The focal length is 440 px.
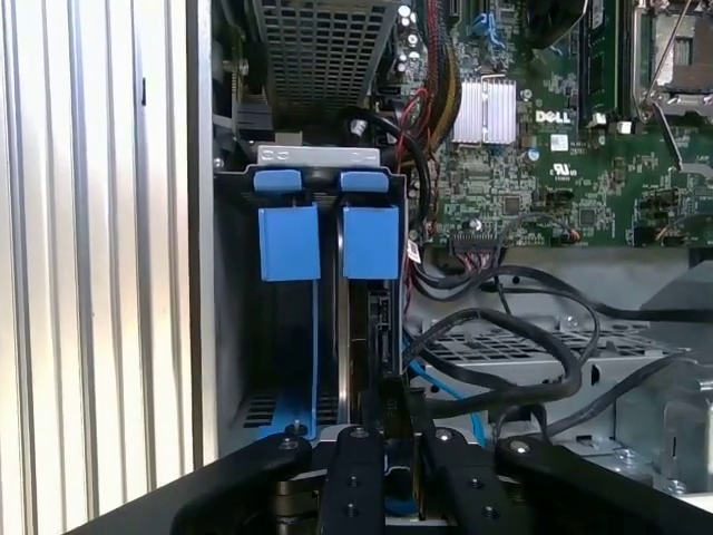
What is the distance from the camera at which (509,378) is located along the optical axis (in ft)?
0.752

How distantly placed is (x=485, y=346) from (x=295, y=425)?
0.139 metres

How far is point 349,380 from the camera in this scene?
169mm

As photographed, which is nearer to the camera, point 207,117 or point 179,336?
point 207,117

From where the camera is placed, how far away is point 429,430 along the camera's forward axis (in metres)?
0.116

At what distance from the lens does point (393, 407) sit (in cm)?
13.9

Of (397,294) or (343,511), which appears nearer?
(343,511)

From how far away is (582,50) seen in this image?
1.005 feet

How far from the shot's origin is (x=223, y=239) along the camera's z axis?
0.525ft

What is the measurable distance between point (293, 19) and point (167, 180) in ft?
0.569

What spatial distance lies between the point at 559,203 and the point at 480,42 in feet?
0.409

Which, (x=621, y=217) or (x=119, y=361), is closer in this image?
(x=119, y=361)

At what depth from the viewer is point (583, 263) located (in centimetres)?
33.0

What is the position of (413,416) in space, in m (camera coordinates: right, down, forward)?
(0.017, 0.041, 0.127)

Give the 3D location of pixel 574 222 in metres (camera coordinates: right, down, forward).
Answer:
(0.158, -0.037, 0.316)

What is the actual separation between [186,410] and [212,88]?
232mm

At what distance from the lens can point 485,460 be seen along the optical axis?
95 millimetres

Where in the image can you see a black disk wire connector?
[396,406]
